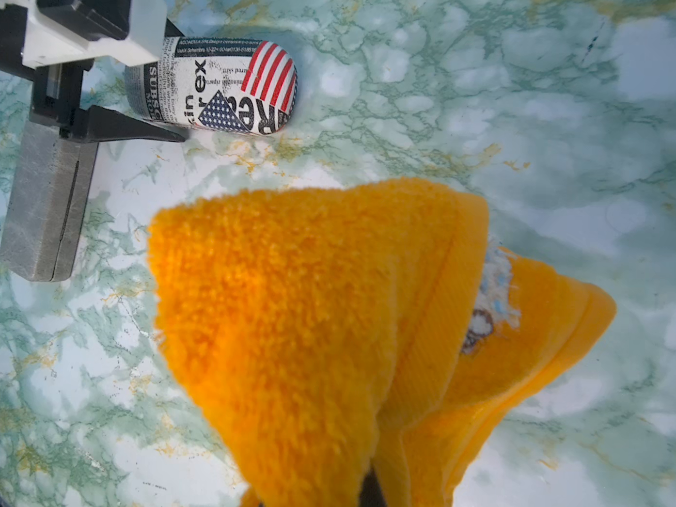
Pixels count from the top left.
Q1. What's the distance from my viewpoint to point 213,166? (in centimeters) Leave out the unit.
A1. 26.6

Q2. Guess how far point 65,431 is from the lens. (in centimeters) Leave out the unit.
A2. 30.4

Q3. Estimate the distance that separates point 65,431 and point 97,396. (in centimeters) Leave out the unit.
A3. 6.0

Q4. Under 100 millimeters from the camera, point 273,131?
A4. no

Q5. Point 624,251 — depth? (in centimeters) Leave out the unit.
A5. 19.4

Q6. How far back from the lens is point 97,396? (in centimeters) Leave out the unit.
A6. 29.2

